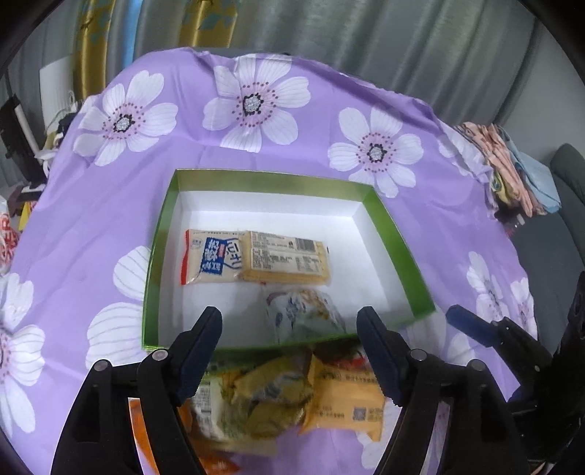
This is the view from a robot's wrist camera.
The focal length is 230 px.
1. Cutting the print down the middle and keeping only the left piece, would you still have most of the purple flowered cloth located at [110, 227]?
yes
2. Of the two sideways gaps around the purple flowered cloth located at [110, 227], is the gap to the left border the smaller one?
yes
